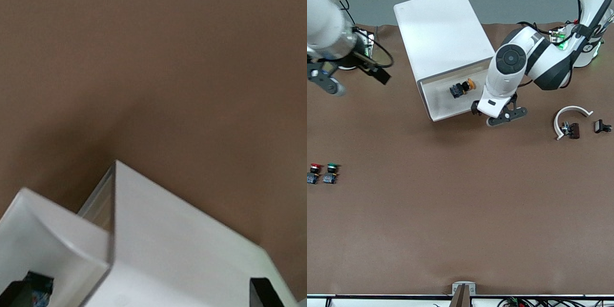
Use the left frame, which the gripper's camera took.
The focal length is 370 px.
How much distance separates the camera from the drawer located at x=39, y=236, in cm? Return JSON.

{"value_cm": 38.3}

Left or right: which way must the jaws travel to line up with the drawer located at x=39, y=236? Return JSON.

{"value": "left"}

